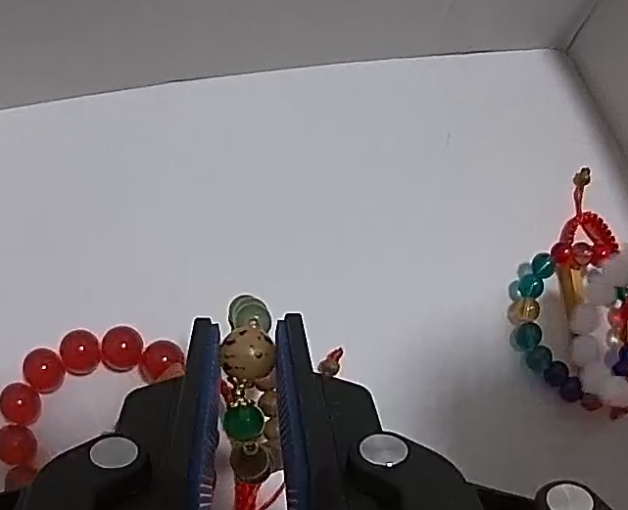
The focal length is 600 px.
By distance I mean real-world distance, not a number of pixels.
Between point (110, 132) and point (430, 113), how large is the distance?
136 mm

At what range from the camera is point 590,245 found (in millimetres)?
241

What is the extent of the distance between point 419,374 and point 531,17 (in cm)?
17.7

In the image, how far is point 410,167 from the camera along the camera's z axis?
9.56 inches

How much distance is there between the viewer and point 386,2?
0.747 feet

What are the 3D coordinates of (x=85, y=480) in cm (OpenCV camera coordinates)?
(-2.7, 2.8, 6.6)

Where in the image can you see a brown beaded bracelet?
(247,357)

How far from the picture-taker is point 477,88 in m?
0.268

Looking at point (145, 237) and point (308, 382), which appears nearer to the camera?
point (308, 382)

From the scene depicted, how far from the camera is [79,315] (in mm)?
194

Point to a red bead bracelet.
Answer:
[73,352]

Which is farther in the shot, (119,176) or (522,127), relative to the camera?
(522,127)

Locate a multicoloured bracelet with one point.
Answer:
(534, 318)

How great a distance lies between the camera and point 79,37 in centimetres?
19.6

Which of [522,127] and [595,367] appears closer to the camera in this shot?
[595,367]

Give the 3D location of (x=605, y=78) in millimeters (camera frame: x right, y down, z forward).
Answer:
(150, -85, 271)

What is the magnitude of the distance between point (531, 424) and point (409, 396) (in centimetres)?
5.1

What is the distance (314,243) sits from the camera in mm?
222

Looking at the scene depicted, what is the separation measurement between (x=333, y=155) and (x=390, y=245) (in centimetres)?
4.3

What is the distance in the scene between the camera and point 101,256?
204mm
